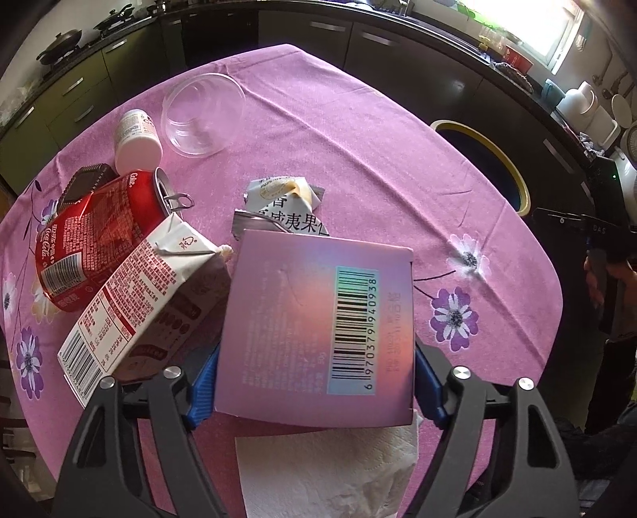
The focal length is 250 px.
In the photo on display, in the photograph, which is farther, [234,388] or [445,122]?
[445,122]

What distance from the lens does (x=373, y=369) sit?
0.084 meters

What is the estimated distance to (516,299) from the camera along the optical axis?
0.170 m

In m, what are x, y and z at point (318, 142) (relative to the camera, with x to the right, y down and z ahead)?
(0.002, -0.113, 0.214)

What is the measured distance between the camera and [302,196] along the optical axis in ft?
0.402

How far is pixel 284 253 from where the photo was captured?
9.8cm

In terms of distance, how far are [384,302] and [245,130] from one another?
21.3cm

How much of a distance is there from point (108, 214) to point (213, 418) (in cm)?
13.3

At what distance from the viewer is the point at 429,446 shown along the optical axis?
0.117m

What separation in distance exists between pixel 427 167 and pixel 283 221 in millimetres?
184

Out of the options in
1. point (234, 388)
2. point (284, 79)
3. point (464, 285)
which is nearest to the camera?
point (234, 388)

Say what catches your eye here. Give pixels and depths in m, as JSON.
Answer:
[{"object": "purple carton", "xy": [315, 335], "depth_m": 0.087}]

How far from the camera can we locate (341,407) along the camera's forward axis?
0.254ft

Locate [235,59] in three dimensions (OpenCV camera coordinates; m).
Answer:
(-0.121, -0.299, 0.256)

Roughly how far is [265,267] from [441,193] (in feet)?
0.629

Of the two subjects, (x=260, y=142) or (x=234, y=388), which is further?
(x=260, y=142)

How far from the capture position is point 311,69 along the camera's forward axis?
0.922ft

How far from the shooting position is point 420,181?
21.0 centimetres
